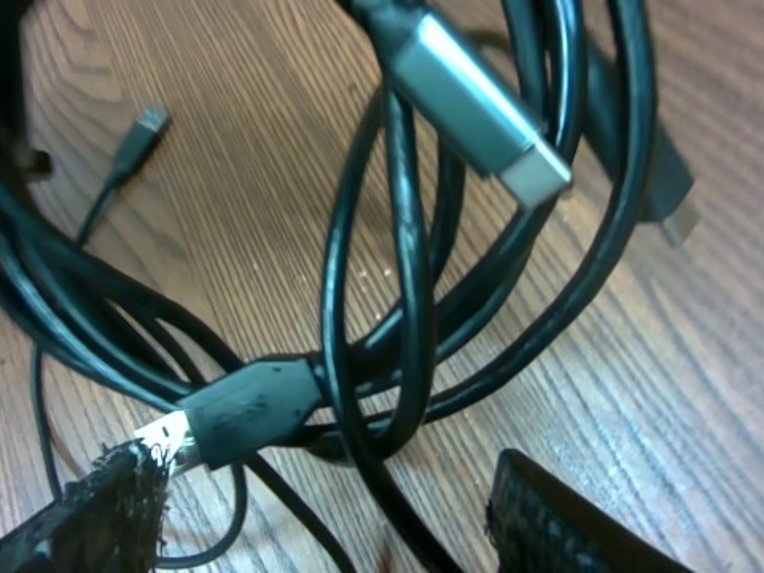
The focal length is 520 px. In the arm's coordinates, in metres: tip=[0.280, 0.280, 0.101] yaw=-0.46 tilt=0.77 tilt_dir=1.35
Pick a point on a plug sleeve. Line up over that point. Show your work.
Plug sleeve: at (253, 405)
Spot straight below the gripper: (402, 462)
Offset right in the picture ≈ -0.014 m
Offset up in the picture ≈ 0.012 m
Picture right, in the arm's axes = (cos(yaw), sin(yaw)) = (cos(-0.46), sin(-0.46)) = (0.896, -0.444)
Picture up, in the arm's axes = (-sin(yaw), cos(yaw)) = (0.444, 0.896)
Move = offset right × picture right + offset up × picture up = -0.014 × (0.896, -0.444) + 0.012 × (0.444, 0.896) = (-0.007, 0.017) m
Goal = tip + move = (0.280, 0.280) + (-0.007, 0.017) = (0.273, 0.297) m
Distance to move = √((-0.007)² + 0.017²) = 0.018 m
Lined up to begin with (within 0.02 m)? 0.018 < 0.02, so yes
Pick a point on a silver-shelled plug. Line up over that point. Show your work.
Silver-shelled plug: at (483, 110)
Spot straight below the gripper: (402, 462)
Offset right in the picture ≈ 0.030 m
Offset up in the picture ≈ 0.046 m
Picture right, in the arm's axes = (cos(yaw), sin(yaw)) = (cos(-0.46), sin(-0.46)) = (0.896, -0.444)
Picture up, in the arm's axes = (-sin(yaw), cos(yaw)) = (0.444, 0.896)
Move = offset right × picture right + offset up × picture up = 0.030 × (0.896, -0.444) + 0.046 × (0.444, 0.896) = (0.047, 0.028) m
Goal = tip + move = (0.280, 0.280) + (0.047, 0.028) = (0.327, 0.308) m
Distance to move = √(0.047² + 0.028²) = 0.055 m
Lined up to begin with (within 0.02 m)? 0.055 ≥ 0.02, so no
